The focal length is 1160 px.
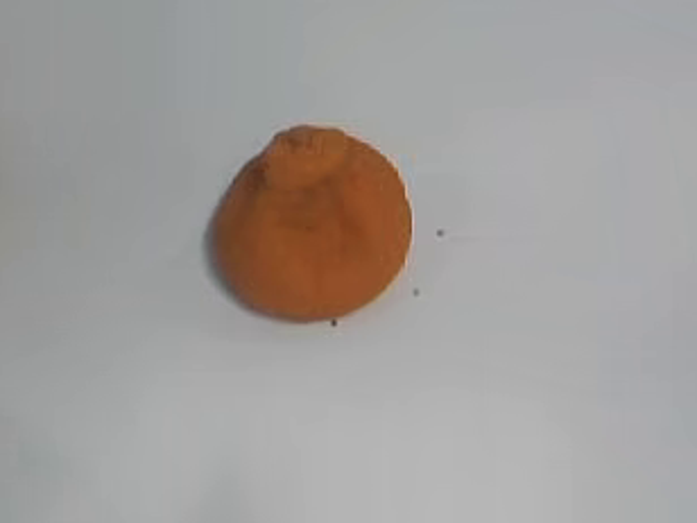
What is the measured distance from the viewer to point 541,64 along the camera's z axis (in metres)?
0.602

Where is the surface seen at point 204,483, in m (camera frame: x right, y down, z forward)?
(-0.053, 0.082, 0.432)

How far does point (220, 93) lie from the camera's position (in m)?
0.593

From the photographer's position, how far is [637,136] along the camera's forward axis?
560mm

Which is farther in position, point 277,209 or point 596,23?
point 596,23

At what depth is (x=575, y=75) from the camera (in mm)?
595

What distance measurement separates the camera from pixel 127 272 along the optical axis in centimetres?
50.8

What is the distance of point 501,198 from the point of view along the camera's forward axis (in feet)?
1.752

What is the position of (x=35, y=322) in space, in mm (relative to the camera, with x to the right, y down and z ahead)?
(-133, 26, 489)

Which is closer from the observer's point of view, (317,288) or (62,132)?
(317,288)

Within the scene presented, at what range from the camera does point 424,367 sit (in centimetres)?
46.7

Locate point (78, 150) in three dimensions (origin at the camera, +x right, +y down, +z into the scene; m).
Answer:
(-0.133, -0.055, 0.565)

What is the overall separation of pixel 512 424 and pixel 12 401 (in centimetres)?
19.6

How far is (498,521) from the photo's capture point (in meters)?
0.419

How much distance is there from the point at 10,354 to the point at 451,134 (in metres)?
0.232

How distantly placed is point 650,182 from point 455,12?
0.163 meters

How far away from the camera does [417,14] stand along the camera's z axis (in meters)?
0.637

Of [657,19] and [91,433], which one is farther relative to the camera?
[657,19]

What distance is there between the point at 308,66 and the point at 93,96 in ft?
0.371

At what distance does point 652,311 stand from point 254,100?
0.227 metres

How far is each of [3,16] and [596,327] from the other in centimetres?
37.9
